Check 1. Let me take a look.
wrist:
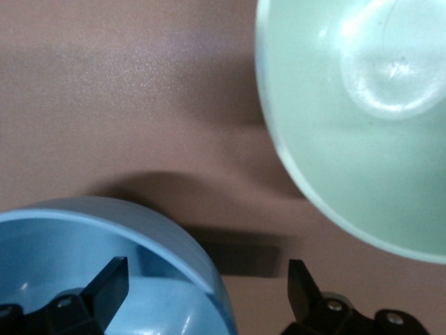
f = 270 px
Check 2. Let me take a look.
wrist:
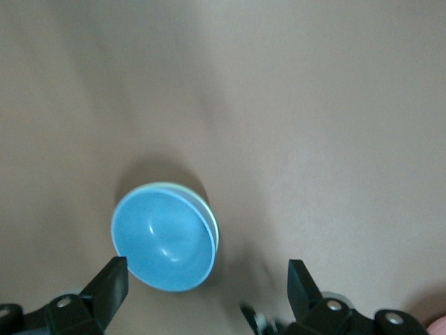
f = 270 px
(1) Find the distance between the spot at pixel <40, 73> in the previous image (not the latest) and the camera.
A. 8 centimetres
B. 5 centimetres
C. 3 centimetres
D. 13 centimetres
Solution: D.
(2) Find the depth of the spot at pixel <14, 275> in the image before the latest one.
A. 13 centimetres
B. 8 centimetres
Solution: A.
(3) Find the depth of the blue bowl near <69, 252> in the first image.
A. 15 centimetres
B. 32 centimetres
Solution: A.
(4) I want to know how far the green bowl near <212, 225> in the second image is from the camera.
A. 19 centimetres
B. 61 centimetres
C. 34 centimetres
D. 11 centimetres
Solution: C.
